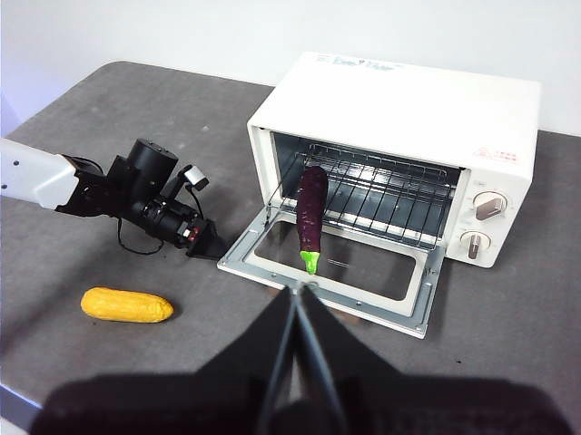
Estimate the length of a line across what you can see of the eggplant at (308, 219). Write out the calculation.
True span: about 3.7 cm
Edge pixels: (297, 218), (322, 221)
Span in pixels = sqrt((322 - 297)^2 + (221 - 218)^2) = 25 px
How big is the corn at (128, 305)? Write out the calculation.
True span: about 12.7 cm
Edge pixels: (81, 301), (172, 310)
Span in pixels = sqrt((172 - 81)^2 + (310 - 301)^2) = 91 px
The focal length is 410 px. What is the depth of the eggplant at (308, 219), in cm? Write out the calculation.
Distance from the camera = focal length * true span / span in pixels = 410 * 3.7 / 25 = 60.7 cm
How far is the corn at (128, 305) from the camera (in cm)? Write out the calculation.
Distance from the camera = focal length * true span / span in pixels = 410 * 12.7 / 91 = 57.2 cm
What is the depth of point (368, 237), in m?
0.63
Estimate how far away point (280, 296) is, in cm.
12.0
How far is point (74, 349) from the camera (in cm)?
57.1
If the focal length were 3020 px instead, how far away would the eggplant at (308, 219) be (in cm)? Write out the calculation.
Distance from the camera = focal length * true span / span in pixels = 3020 * 3.7 / 25 = 447.0 cm
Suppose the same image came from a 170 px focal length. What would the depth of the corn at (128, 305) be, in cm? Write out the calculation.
Distance from the camera = focal length * true span / span in pixels = 170 * 12.7 / 91 = 23.7 cm
